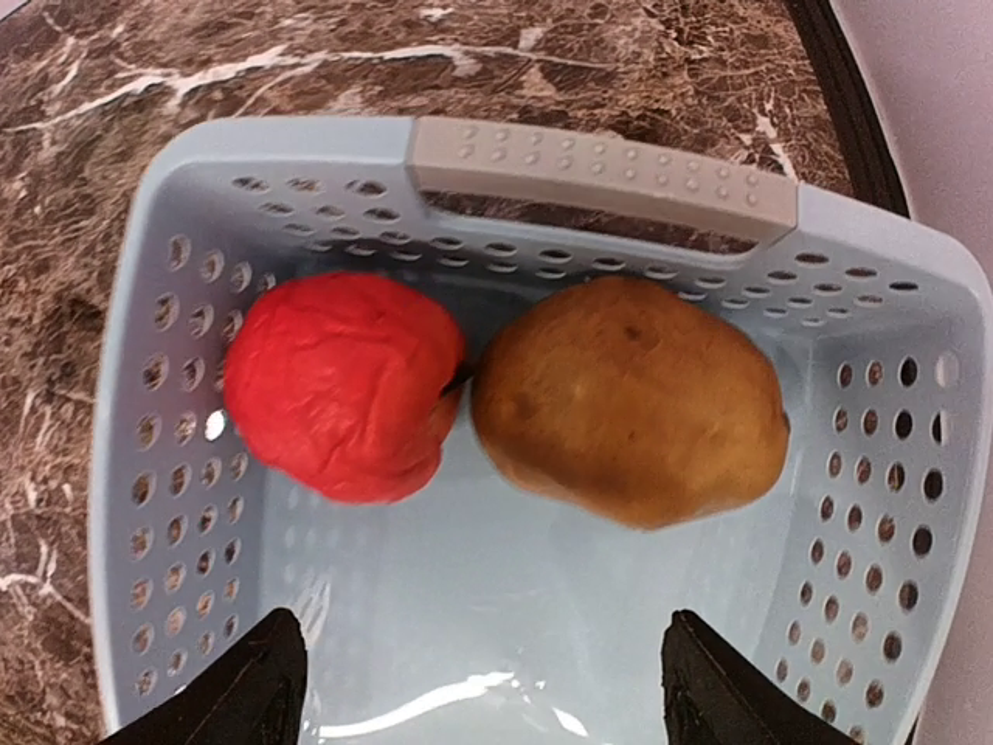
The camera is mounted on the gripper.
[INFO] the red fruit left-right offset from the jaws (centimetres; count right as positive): -3.3
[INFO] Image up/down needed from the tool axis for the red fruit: up
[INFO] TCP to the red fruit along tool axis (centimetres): 4.4
